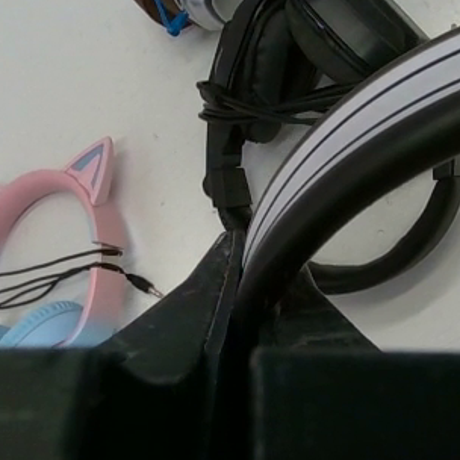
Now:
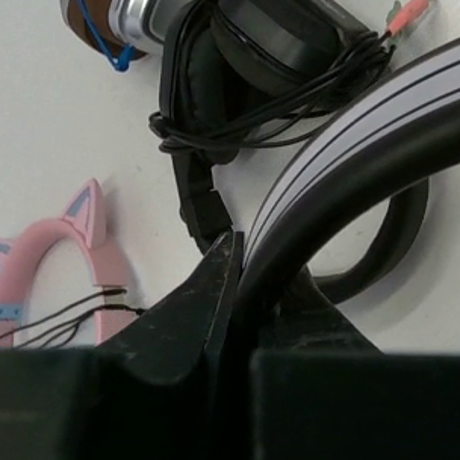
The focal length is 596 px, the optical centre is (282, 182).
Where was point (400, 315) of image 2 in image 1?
[407, 313]
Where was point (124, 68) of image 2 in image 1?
[176, 34]
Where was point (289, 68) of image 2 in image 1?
[361, 60]
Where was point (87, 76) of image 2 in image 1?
[113, 37]
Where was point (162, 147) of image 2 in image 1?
[203, 114]
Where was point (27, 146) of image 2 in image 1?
[31, 95]
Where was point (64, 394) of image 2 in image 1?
on the gripper
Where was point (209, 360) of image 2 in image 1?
on the gripper
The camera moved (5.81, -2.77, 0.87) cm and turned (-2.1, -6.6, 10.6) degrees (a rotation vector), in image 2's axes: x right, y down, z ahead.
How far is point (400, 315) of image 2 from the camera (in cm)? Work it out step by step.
Same point in image 1: (407, 313)
Lens distortion: small
Without the rotation = (407, 313) rotated by (2.1, 6.6, -10.6) degrees = (500, 262)
Shift in x = 500 − 400 = 100 px
Pixels from centre = 500 − 282 = 218 px
Depth = (focal length × move right − pixels from centre × move ahead) / shift = (596 × 5.81 − 218 × 0.87) / 100 = (3462.76 − 189.66) / 100 = 3273.1 / 100 = 32.7 cm
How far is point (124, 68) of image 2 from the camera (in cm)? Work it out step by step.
Same point in image 1: (176, 34)
Lens distortion: small
Without the rotation = (176, 34) rotated by (2.1, 6.6, -10.6) degrees = (218, 29)
Shift in x = 218 − 124 = 94 px
Pixels from centre = 218 − 282 = -64 px
Depth = (focal length × move right − pixels from centre × move ahead) / shift = (596 × 5.81 − (-64) × 0.87) / 94 = (3462.76 − (-55.68)) / 94 = 3518.44 / 94 = 37.4 cm
